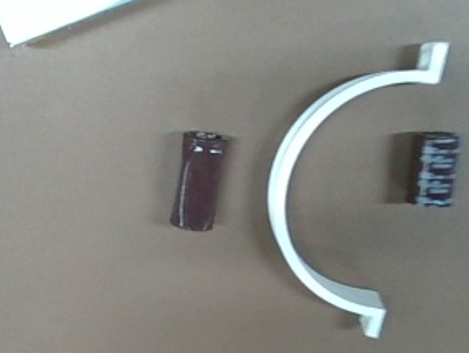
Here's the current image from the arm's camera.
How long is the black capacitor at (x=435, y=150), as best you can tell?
4.7 centimetres

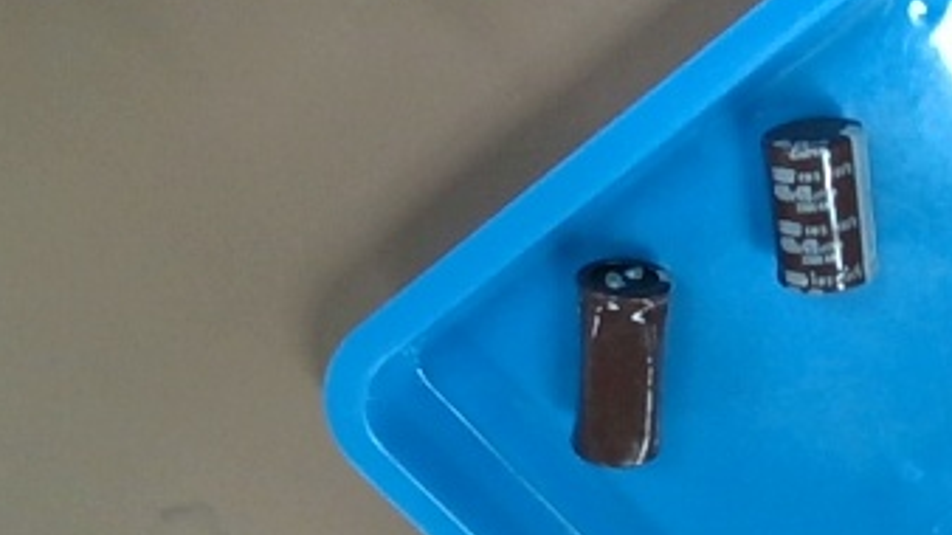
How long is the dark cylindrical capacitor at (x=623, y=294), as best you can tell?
6.4 centimetres

